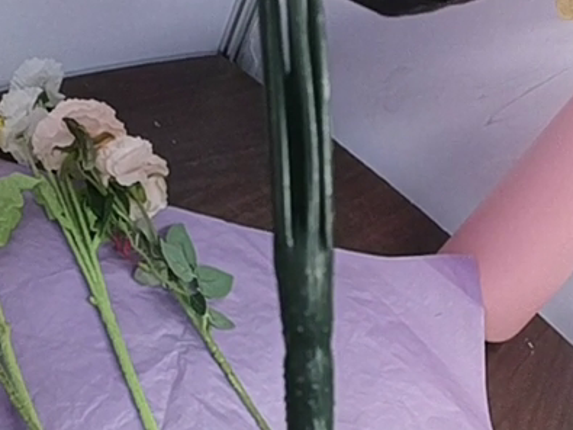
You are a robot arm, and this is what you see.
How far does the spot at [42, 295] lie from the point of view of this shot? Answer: Depth: 323 mm.
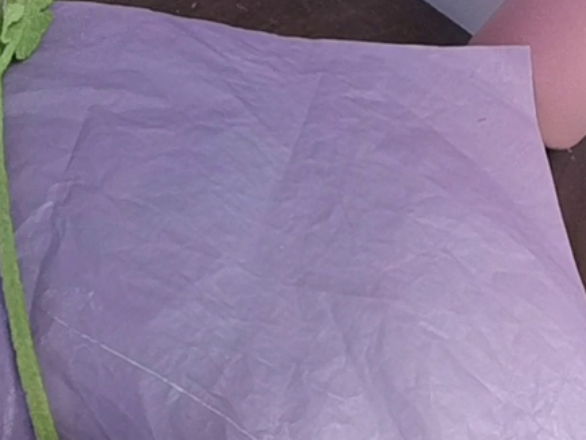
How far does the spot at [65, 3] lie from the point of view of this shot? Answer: Depth: 240 mm.
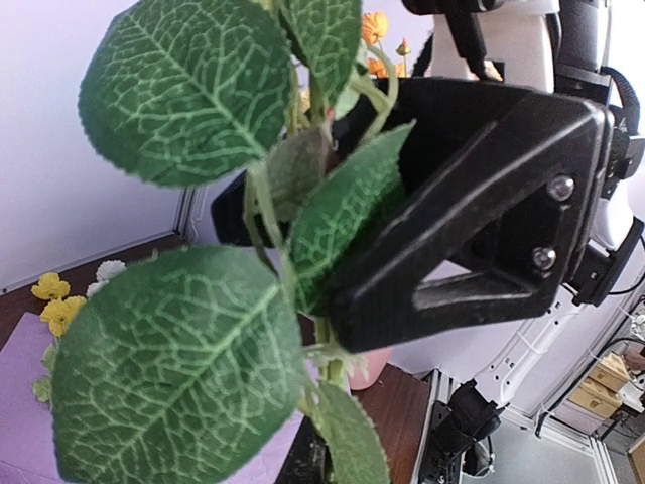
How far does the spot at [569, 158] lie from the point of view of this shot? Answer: Depth: 62 mm.
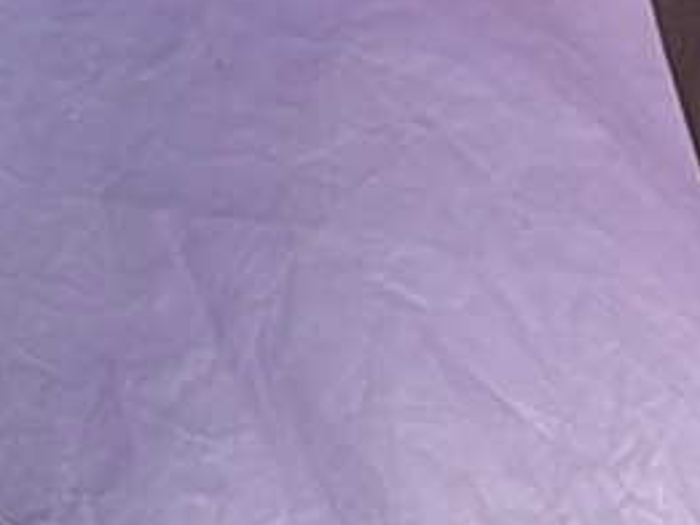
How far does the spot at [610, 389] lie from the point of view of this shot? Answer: Depth: 197 mm.
